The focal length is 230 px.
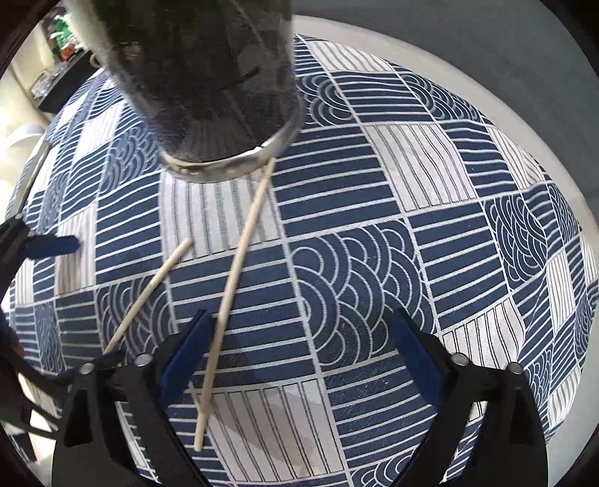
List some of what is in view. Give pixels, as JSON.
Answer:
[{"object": "dark mesh cup", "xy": [195, 75]}]

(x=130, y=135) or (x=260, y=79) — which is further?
(x=130, y=135)

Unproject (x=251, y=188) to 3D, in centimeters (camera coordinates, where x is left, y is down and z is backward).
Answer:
(2.9, -3.7, -13.4)

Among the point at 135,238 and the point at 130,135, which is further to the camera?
the point at 130,135

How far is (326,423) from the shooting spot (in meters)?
0.10

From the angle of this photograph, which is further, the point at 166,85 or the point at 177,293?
the point at 177,293

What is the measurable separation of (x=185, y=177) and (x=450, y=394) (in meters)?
0.18

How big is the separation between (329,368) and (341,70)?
0.779 feet

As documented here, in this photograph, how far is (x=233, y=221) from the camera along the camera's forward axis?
0.425 feet

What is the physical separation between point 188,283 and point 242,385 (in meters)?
0.07

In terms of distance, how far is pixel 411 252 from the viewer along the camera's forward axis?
123mm

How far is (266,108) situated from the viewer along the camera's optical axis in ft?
0.36

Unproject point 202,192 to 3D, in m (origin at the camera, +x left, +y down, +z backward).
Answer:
(0.061, -0.036, -0.135)

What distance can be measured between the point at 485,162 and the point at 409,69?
0.13 m

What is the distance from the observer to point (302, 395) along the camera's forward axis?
0.344ft

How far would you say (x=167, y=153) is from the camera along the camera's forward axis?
128 millimetres

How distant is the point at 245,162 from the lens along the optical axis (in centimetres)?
13.3

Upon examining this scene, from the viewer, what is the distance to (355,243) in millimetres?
125
